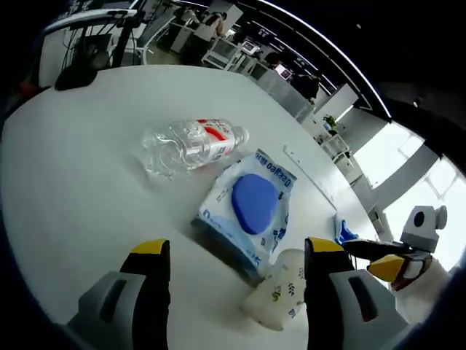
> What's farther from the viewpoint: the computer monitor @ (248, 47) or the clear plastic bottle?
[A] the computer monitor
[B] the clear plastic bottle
A
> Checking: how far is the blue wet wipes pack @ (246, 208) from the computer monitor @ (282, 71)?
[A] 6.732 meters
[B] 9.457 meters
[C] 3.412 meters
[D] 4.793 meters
C
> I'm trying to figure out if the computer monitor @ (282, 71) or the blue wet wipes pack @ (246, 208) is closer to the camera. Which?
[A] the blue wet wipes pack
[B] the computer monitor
A
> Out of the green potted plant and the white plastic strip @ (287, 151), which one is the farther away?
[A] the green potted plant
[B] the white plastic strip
A
